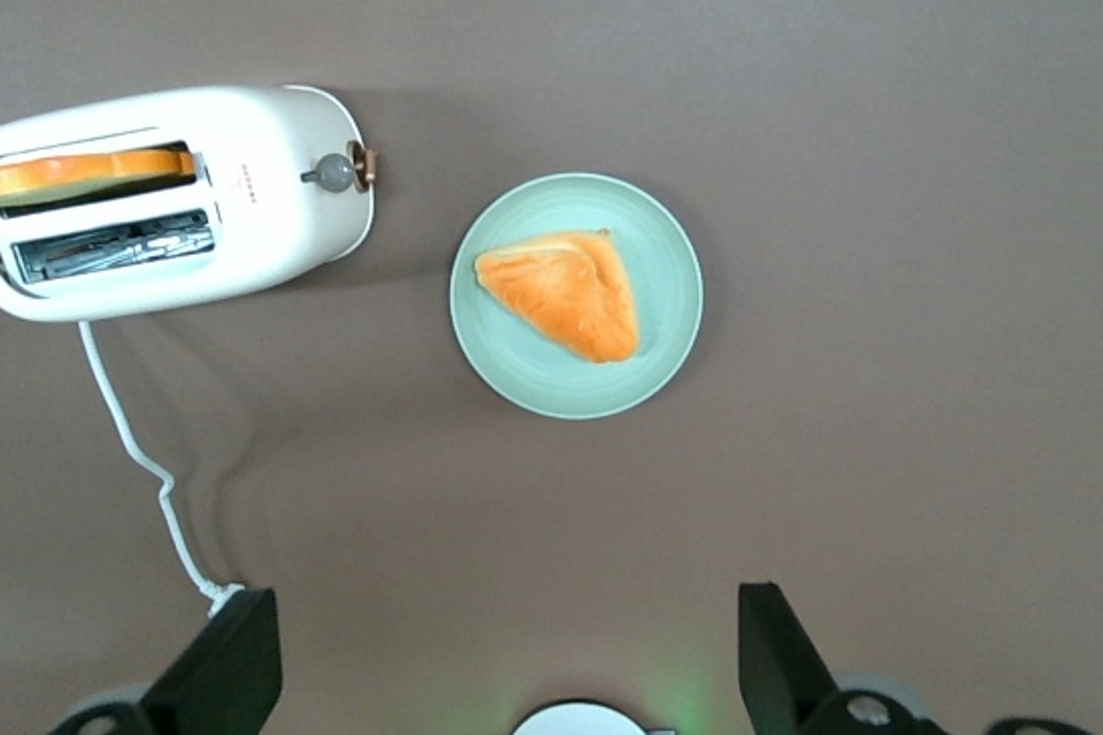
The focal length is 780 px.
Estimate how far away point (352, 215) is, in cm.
55.9
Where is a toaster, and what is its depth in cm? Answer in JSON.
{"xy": [158, 200], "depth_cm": 46.6}
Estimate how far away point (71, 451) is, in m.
0.686
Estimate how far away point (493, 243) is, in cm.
61.9
